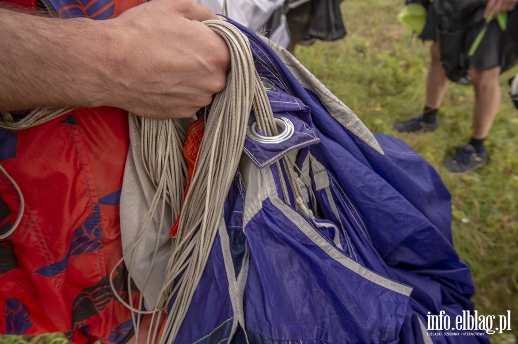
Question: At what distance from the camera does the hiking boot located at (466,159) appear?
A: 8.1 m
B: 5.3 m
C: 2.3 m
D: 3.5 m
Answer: C

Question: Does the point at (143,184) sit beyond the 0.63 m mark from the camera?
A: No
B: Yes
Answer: B

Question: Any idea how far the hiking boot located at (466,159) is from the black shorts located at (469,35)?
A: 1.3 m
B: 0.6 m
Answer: B

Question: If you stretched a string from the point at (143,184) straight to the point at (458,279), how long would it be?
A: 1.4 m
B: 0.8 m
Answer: B

